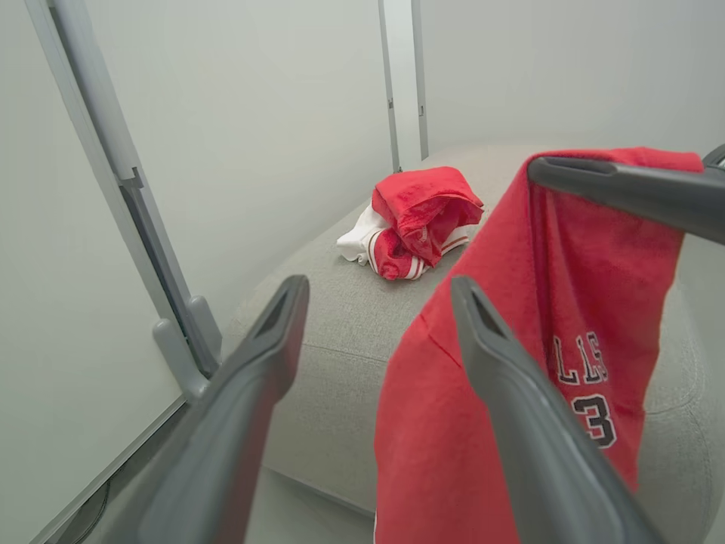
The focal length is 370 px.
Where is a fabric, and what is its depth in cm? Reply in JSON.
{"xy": [426, 202], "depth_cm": 39.7}
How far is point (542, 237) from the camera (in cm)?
15.3
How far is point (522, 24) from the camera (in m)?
1.052
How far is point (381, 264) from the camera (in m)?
0.434
